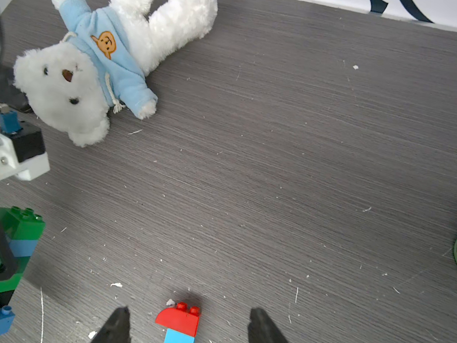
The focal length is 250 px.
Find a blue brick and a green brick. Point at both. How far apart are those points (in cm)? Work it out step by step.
Blue brick: pixel (178, 341), depth: about 26.9 cm
Green brick: pixel (23, 224), depth: about 25.8 cm
Gap across the image: about 20.0 cm
Depth gap = 26.9 - 25.8 = 1.1 cm
Distance = sqrt(gap across the image^2 + depth gap^2) = sqrt(20.0^2 + 1.1^2) = 20.0 cm
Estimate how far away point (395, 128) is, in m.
0.344
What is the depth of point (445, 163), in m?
0.320
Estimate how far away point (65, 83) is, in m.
0.328
